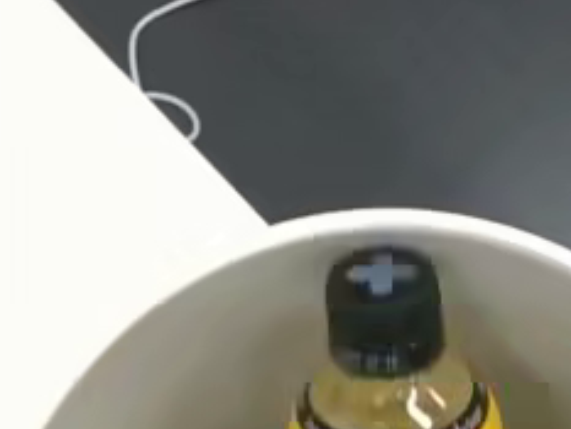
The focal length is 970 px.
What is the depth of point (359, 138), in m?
1.310
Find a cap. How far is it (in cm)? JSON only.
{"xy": [383, 312], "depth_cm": 24.8}
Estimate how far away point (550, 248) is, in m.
0.251
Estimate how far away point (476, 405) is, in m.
0.266
